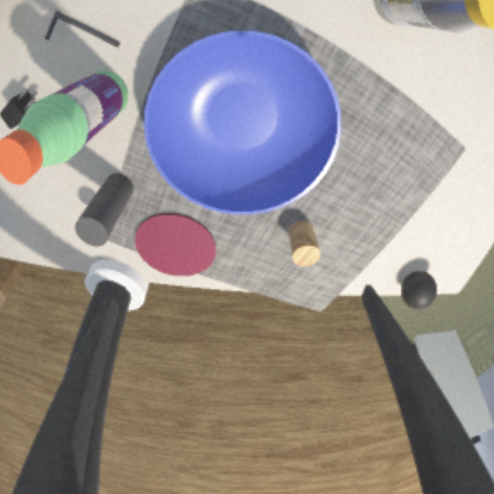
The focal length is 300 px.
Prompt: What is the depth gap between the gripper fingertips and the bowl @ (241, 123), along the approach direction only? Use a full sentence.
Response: In the pointing direction, the distance still to close between the jaws and the bowl @ (241, 123) is 0.185 metres.

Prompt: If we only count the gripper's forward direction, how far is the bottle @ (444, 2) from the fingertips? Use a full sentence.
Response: To be level with the bottle @ (444, 2), the gripper must still advance 0.080 metres.

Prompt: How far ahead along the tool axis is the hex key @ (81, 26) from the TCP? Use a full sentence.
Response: Moving straight along its axis, the tool tip reaches the level of the hex key @ (81, 26) after 0.190 metres.

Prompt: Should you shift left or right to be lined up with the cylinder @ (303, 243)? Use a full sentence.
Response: To center on the cylinder @ (303, 243), the arm must translate right.

